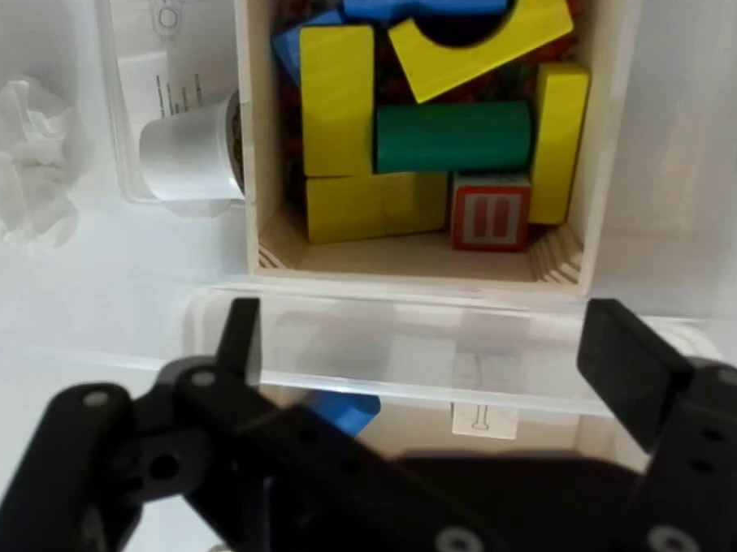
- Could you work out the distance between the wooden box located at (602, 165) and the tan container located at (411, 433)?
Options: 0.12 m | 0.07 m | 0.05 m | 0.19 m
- 0.19 m
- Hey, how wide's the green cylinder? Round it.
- 0.03 m
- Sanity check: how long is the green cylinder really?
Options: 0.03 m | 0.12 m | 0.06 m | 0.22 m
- 0.06 m
